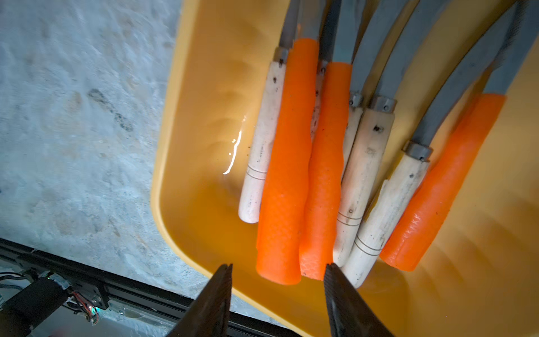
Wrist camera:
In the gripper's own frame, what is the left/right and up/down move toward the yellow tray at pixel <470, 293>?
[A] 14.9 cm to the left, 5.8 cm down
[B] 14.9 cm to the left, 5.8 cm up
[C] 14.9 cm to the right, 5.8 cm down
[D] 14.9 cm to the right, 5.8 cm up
[C]
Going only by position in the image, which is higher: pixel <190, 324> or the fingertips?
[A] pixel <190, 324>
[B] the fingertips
[B]
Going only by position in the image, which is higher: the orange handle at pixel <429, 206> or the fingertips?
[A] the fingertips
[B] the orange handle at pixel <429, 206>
[B]
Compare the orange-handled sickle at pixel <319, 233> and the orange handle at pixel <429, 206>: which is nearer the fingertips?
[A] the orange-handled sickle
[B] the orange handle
[A]
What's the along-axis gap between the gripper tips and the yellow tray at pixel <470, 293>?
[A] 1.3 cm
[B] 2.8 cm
[B]
